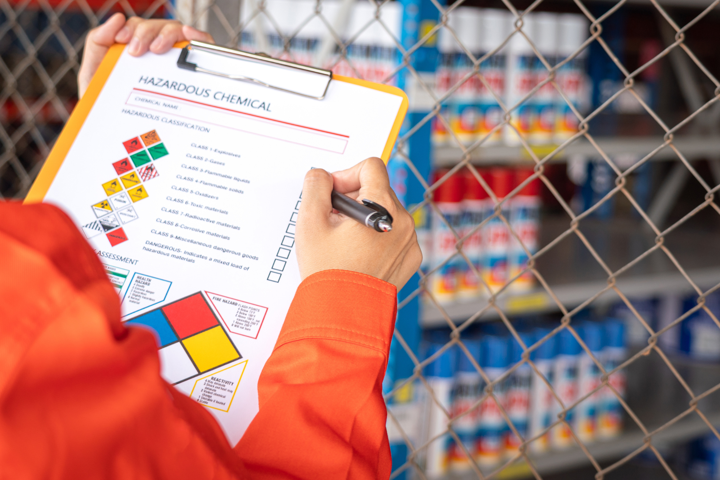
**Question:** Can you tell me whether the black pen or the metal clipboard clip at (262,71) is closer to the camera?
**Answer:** black pen

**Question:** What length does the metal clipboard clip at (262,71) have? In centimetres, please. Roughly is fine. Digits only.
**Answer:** 11

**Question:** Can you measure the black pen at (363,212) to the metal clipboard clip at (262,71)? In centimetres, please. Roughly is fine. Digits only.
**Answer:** 16

